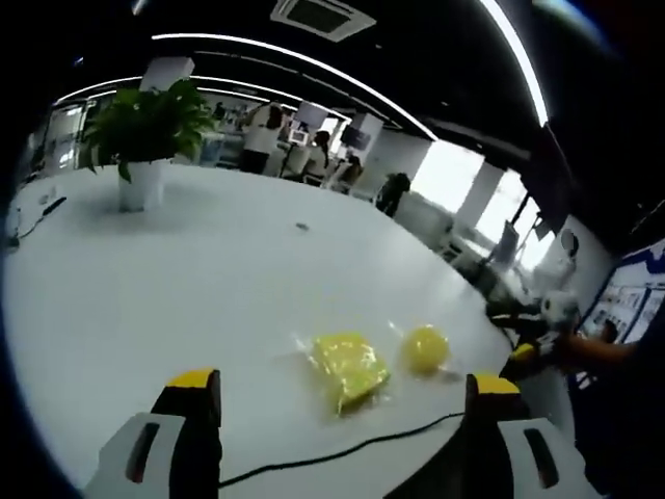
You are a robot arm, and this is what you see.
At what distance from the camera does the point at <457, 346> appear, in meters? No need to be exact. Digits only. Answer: 0.42
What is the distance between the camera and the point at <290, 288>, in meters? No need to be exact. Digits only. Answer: 0.37
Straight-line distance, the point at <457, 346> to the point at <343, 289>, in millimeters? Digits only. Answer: 283
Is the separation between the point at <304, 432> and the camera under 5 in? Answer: nope
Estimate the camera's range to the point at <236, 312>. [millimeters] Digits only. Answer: 274
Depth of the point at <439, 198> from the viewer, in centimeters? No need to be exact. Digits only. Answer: 487
